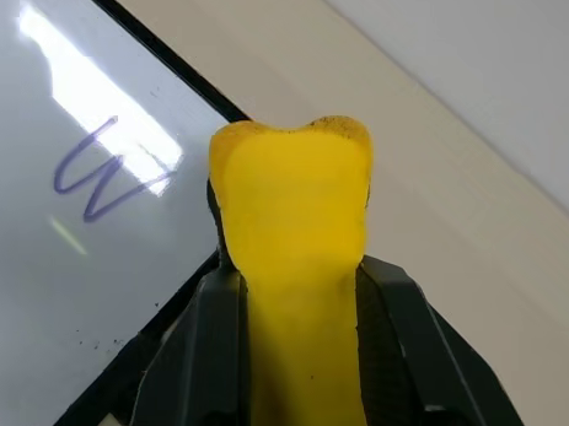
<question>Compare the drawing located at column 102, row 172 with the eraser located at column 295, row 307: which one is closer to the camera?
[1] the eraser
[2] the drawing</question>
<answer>[1] the eraser</answer>
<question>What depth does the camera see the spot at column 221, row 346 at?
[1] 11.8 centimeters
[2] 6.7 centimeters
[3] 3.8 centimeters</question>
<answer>[2] 6.7 centimeters</answer>
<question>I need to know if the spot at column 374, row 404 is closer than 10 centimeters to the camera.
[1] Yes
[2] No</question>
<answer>[1] Yes</answer>
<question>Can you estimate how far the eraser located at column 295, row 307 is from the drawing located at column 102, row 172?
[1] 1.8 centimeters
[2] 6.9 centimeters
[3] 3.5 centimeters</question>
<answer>[2] 6.9 centimeters</answer>
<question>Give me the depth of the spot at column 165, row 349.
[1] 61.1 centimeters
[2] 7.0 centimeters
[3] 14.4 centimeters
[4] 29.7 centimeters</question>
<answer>[2] 7.0 centimeters</answer>
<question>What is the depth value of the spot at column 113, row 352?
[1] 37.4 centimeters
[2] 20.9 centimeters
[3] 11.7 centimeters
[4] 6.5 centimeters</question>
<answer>[3] 11.7 centimeters</answer>
